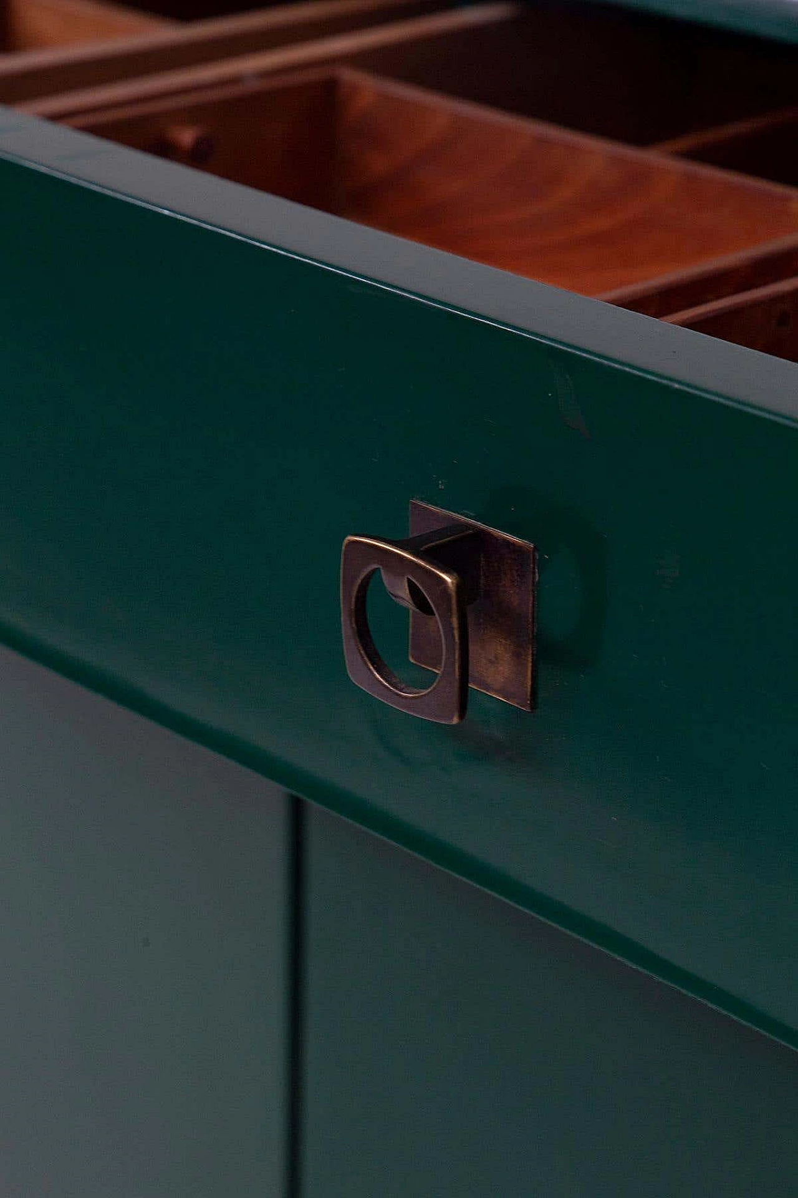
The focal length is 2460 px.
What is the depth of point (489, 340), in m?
0.53
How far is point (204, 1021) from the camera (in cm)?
71.9
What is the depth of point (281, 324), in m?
0.57
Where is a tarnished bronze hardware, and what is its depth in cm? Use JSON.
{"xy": [444, 613], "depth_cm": 54.2}
